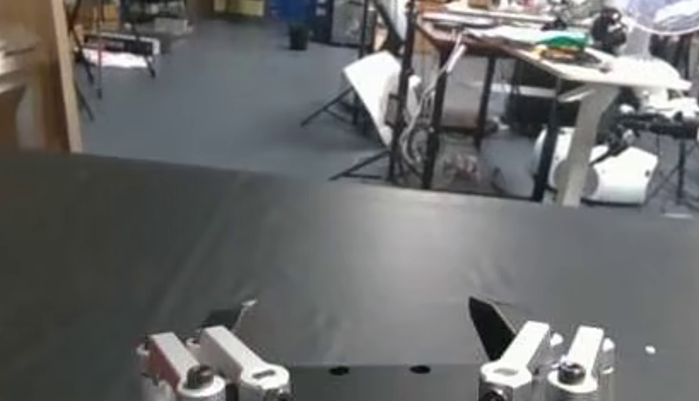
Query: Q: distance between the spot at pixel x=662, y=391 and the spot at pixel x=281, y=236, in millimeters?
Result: Straight line: 314 millimeters.
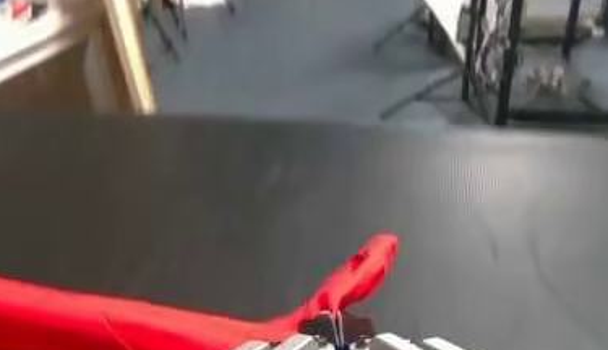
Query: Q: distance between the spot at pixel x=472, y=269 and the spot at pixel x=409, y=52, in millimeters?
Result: Straight line: 2987 millimeters.
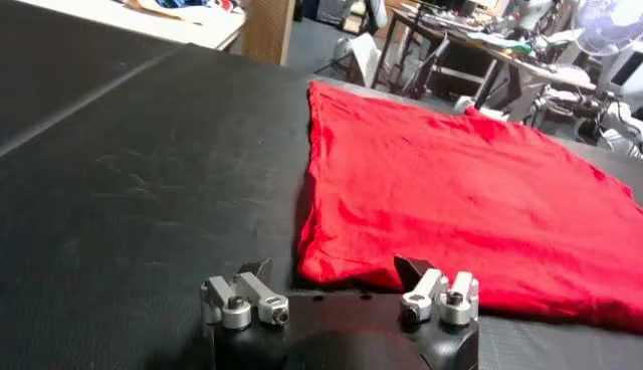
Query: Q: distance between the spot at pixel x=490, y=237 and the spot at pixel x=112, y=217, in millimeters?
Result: Straight line: 311 millimeters.
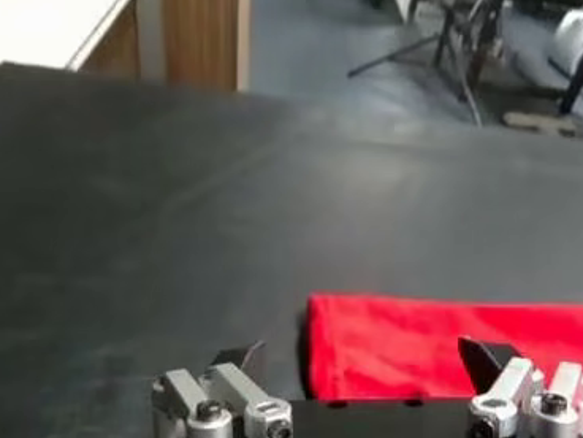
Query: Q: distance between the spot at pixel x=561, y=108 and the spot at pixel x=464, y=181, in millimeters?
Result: Straight line: 2176 millimeters.
